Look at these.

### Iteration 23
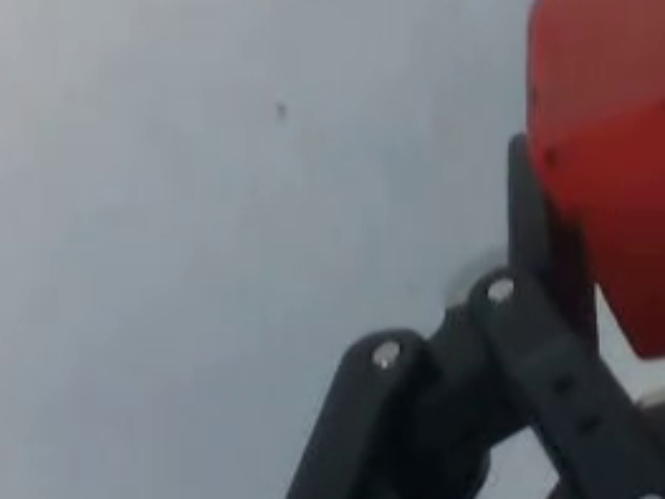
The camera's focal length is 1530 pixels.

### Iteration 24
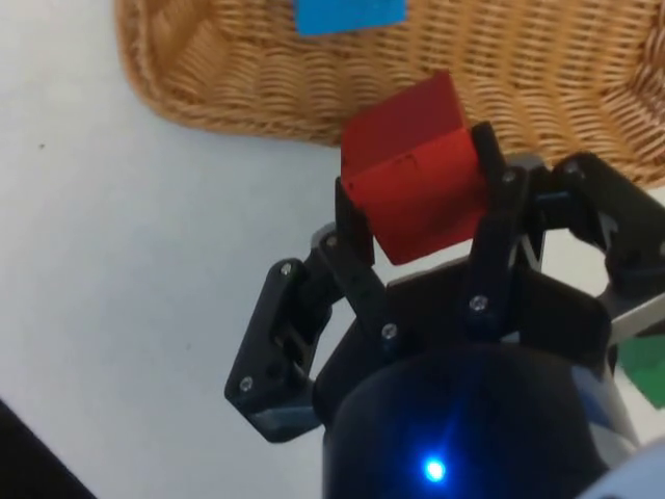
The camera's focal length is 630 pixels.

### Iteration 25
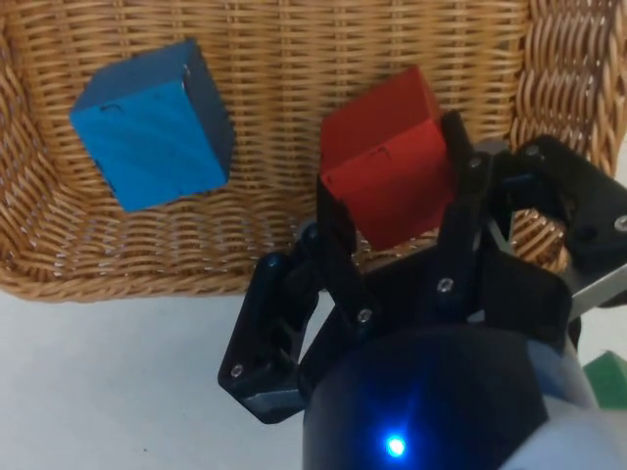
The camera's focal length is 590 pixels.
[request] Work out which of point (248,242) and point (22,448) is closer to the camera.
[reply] point (248,242)
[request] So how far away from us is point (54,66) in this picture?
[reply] ~28.1 cm
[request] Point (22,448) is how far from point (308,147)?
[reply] ~35.8 cm
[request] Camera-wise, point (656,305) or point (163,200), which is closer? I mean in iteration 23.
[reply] point (656,305)
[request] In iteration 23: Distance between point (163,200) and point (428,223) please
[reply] ~7.7 cm
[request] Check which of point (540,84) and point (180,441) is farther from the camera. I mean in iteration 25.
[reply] point (180,441)
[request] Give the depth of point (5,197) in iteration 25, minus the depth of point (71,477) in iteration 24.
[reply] -32.2 cm
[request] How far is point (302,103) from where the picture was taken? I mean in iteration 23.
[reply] ~42.8 cm
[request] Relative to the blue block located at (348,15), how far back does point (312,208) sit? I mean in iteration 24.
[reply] ~14.0 cm
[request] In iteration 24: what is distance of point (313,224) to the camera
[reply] ~42.8 cm
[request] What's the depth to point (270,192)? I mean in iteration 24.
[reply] ~41.4 cm
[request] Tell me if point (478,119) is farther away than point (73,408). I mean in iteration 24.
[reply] no
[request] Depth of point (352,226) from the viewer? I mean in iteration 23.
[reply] ~44.9 cm
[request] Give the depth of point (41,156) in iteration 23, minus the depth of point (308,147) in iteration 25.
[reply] 14.8 cm
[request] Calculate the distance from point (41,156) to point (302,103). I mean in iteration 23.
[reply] ~8.0 cm
